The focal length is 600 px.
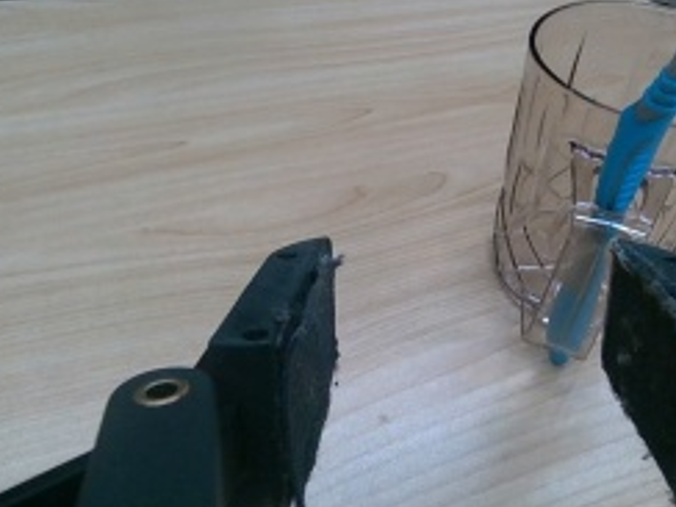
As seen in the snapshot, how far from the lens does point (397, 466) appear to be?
0.20 metres

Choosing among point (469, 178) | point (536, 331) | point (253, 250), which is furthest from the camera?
point (469, 178)

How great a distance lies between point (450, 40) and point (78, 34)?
0.23 metres

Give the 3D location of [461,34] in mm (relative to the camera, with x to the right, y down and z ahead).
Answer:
(81, -144, 386)

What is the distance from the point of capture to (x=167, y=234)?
267 millimetres

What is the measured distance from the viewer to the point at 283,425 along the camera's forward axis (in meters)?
0.08

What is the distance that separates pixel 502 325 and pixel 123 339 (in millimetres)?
143

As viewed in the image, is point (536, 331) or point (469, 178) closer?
point (536, 331)

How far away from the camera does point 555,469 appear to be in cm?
19.2

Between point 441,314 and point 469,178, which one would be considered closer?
point 441,314

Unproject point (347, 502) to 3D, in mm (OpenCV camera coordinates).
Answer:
(3, 78, 189)

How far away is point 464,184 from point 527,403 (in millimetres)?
118

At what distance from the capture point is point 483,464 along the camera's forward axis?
195 millimetres

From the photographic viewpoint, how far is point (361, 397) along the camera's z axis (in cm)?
21.3

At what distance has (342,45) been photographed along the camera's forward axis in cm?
37.5

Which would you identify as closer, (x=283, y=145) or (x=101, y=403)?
(x=101, y=403)

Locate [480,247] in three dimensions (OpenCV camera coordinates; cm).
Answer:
(6.3, -0.2, 26.0)

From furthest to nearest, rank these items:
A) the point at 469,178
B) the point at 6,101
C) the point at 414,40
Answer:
the point at 414,40 → the point at 6,101 → the point at 469,178

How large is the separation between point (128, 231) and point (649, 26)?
0.22 metres

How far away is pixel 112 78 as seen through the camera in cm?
34.8

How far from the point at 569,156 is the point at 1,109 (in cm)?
28.8

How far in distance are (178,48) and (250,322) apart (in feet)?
1.08

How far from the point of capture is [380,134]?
315 mm
